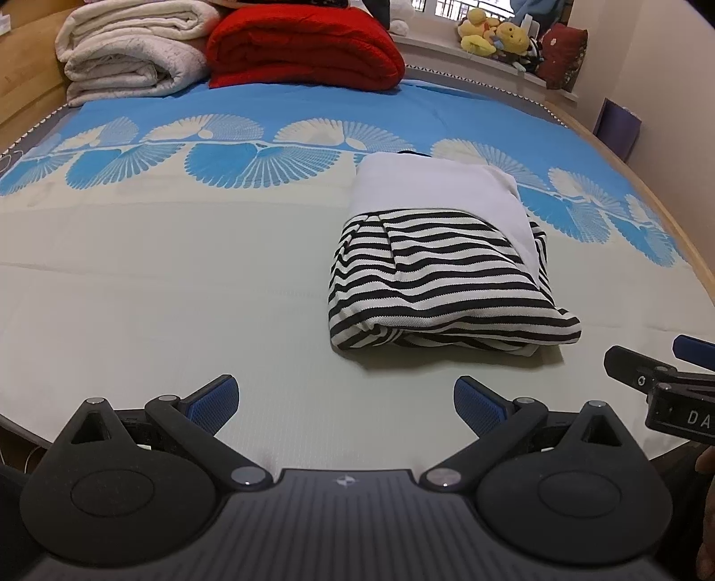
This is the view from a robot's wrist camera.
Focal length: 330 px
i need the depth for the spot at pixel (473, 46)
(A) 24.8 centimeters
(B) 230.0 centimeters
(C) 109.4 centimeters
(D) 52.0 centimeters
(C) 109.4 centimeters

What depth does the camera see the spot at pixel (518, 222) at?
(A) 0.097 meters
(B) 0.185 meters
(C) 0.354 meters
(C) 0.354 meters

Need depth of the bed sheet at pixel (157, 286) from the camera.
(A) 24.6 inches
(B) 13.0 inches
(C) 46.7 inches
(B) 13.0 inches

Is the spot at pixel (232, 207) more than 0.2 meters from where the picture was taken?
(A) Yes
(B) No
(A) Yes

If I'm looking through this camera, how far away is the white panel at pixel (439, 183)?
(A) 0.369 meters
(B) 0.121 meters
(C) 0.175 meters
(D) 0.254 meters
(A) 0.369 meters

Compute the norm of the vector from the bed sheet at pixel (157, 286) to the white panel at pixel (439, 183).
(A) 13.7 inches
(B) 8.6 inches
(A) 13.7 inches

